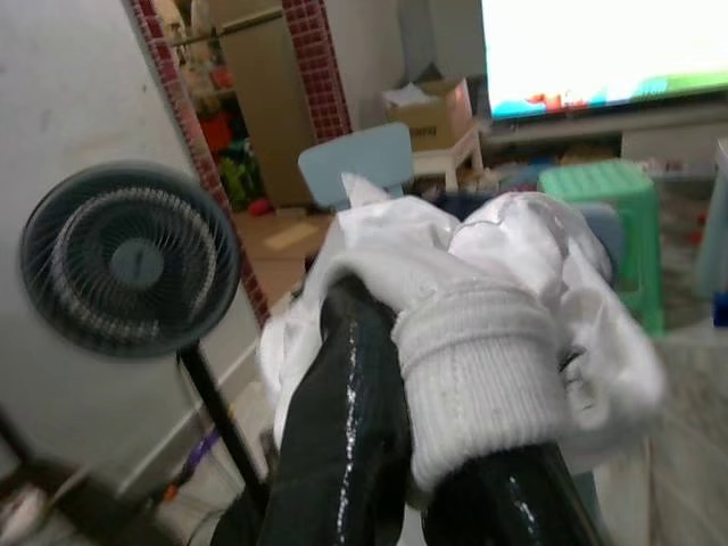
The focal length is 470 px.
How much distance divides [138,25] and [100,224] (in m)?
0.798

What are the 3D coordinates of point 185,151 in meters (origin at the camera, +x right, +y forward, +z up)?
(-0.505, 1.268, 0.335)

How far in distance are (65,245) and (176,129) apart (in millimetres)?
776

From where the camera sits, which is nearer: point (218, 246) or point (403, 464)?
point (403, 464)

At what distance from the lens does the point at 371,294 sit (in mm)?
76

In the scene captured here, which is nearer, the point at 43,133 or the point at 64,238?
the point at 64,238

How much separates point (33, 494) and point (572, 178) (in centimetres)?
136.5

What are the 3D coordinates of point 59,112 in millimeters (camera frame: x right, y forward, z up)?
(-657, 975, 343)

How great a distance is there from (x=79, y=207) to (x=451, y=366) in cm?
63.9

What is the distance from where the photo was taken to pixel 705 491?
90.3 cm

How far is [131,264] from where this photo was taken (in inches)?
22.62

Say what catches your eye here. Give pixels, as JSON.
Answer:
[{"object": "cardboard box", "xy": [432, 112]}]

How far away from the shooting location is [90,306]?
0.593 meters

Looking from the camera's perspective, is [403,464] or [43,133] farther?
[43,133]

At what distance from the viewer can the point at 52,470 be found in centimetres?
73.2

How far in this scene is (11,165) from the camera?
34.92 inches

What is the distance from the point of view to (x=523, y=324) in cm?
6.1

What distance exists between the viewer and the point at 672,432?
102.0cm
